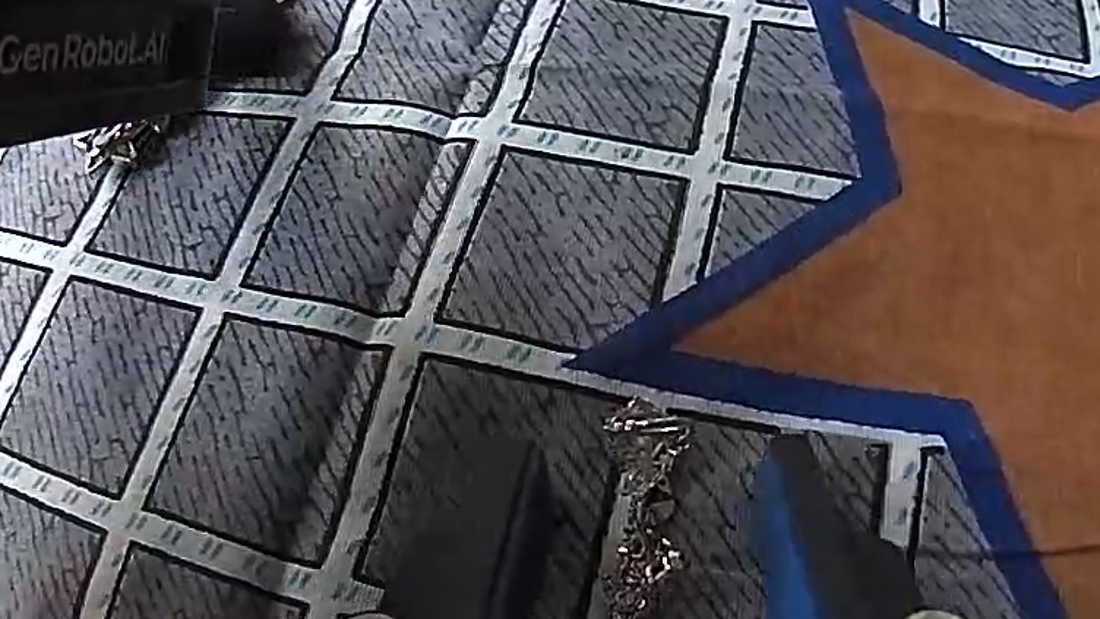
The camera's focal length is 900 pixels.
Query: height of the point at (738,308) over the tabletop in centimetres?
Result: ~0.0 centimetres
